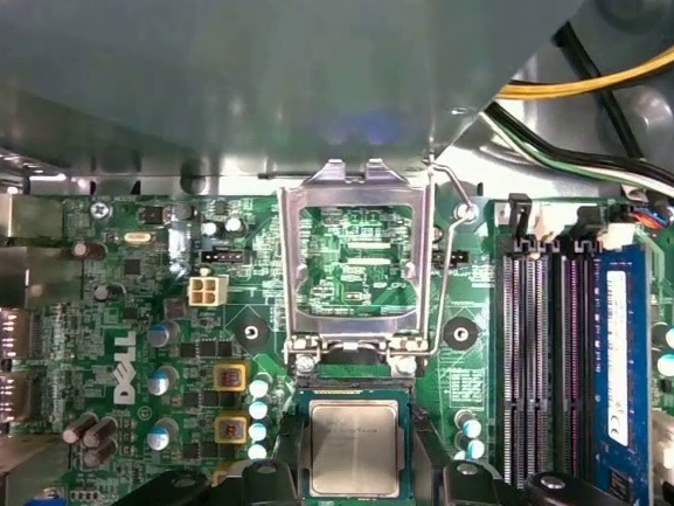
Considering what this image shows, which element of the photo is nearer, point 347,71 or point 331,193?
point 347,71

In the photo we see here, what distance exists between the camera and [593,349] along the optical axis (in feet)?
0.525

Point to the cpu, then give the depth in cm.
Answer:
[355,449], 15.6 cm

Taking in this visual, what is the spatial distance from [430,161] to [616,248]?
6.7 cm

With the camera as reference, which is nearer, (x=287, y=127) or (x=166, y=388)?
(x=287, y=127)

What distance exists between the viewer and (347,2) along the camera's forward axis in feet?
0.197

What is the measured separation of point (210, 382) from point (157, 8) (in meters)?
0.135

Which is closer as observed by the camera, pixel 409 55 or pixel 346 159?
pixel 409 55

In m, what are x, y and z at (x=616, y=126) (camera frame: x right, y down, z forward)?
(0.108, -0.049, 0.178)

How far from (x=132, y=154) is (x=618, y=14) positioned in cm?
19.1

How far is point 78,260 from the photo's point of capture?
16.6 centimetres

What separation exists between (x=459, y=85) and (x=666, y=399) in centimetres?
15.0

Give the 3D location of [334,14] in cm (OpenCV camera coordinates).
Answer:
(0.0, -3.3, 6.3)

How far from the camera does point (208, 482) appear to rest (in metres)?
0.100

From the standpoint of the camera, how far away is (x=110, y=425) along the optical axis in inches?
6.47

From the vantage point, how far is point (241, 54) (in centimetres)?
7.5

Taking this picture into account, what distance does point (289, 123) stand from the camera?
0.112m

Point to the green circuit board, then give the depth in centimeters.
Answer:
(133, 283), 16.9 centimeters

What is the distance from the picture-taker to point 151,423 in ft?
0.549
